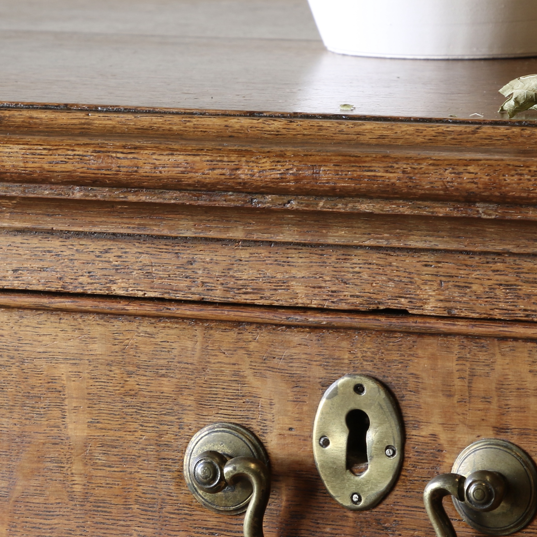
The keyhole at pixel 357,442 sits 53.5 centimeters from the camera.
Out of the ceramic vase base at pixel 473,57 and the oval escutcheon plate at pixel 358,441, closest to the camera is the oval escutcheon plate.
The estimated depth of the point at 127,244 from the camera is 53.0 centimeters.
